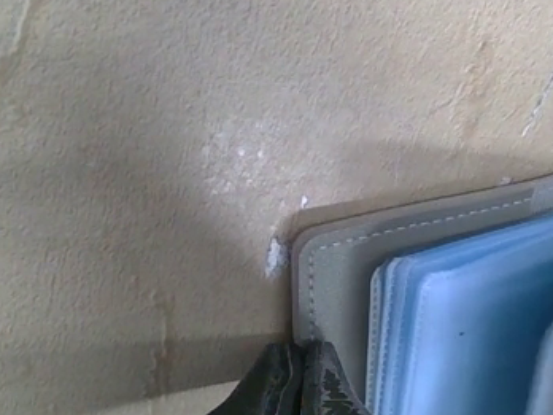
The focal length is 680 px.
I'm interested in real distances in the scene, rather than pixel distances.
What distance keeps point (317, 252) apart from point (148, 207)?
35mm

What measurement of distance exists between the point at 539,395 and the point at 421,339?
54mm

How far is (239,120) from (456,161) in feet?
0.167

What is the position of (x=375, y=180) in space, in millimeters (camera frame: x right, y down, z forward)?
(21, -5, 139)

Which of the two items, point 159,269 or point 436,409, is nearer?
point 159,269

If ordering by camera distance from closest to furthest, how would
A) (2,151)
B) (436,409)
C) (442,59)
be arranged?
1. (2,151)
2. (442,59)
3. (436,409)

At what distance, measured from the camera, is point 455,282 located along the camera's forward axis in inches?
5.62

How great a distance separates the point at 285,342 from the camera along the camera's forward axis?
146 millimetres

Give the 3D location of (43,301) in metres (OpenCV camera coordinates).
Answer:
(-0.041, 0.017, 0.124)

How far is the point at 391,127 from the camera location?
13.5cm

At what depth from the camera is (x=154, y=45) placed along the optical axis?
0.111m

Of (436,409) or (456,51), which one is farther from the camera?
(436,409)

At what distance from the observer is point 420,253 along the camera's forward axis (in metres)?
0.141

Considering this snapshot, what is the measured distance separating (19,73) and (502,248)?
10.1 cm

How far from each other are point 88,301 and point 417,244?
0.068 metres

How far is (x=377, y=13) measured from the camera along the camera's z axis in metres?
0.123

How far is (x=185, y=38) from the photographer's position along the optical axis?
11.3cm

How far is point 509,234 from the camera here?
149 millimetres

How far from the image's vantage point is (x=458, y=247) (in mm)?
144

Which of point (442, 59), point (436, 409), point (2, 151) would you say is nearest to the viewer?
point (2, 151)

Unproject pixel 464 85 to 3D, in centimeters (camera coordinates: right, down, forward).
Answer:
(3.8, -2.5, 13.7)

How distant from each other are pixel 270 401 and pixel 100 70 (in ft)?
0.189
